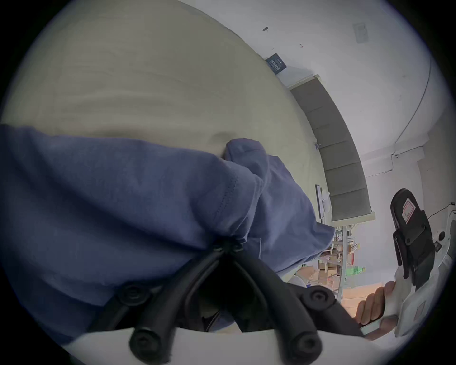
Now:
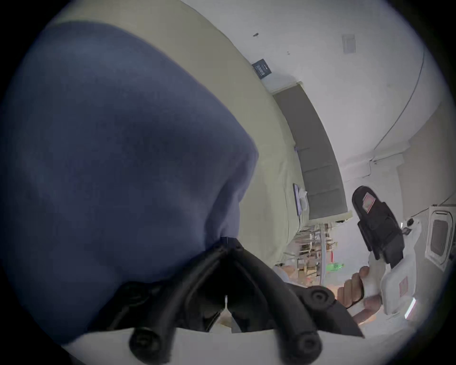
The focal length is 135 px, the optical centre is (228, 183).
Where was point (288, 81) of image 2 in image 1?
[304, 75]
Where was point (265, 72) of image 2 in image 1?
[279, 66]
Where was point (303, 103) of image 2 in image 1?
[321, 98]
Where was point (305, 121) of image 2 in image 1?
[325, 116]
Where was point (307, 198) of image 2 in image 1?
[329, 199]
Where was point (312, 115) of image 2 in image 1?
[332, 110]
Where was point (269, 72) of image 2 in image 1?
[284, 66]
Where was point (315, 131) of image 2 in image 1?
[336, 126]
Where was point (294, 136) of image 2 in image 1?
[315, 132]
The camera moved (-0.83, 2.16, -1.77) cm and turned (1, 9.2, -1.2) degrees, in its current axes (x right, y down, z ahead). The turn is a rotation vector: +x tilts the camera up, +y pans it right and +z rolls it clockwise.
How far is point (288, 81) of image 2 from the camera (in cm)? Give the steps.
Match in image 1: (304, 75)
Lens distortion: too large to triangulate
Estimated depth ≈ 95.0 cm
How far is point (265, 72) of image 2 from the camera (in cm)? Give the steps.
Match in image 1: (279, 66)
Lens distortion: too large to triangulate
Estimated depth ≈ 86.3 cm
